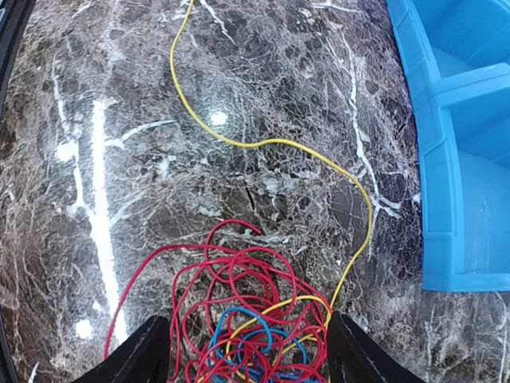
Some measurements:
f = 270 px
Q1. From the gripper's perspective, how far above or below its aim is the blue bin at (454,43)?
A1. 0.155 m up.

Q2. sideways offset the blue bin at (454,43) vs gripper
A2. 0.268 m right.

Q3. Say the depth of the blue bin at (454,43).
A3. 0.248 m.

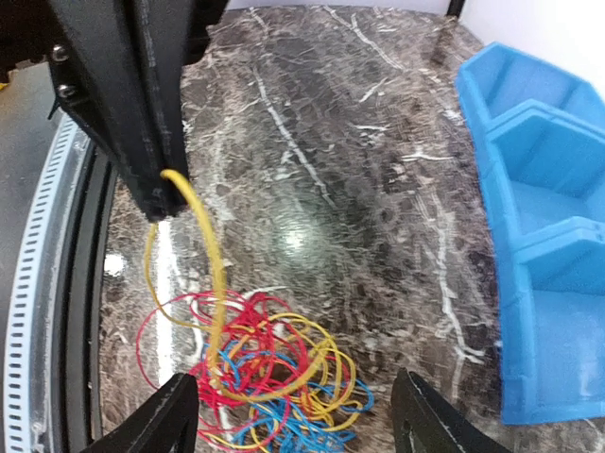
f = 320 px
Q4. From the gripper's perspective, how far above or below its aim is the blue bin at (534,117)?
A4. 0.078 m up.

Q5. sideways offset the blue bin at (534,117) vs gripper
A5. 0.259 m right.

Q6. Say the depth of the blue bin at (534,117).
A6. 0.270 m.

